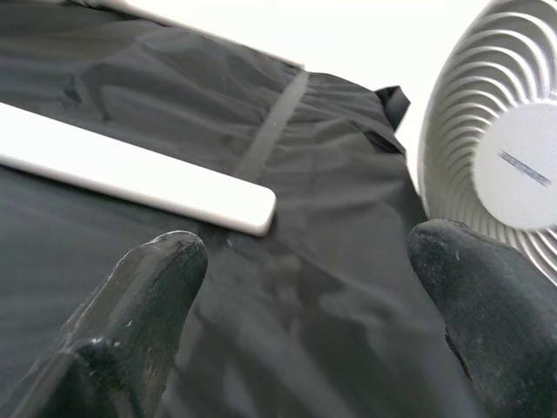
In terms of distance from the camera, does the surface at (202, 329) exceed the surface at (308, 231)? No.
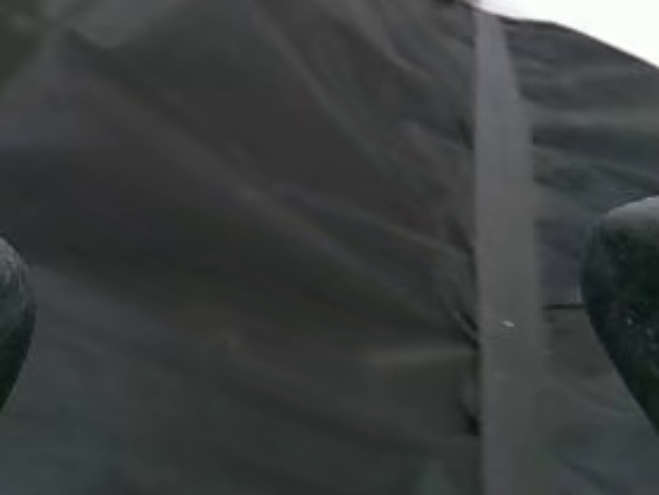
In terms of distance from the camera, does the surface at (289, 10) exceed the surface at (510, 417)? Yes.
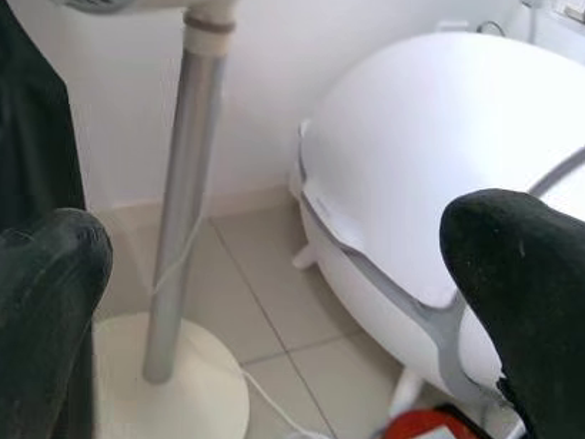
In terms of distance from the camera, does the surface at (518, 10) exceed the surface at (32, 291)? Yes.
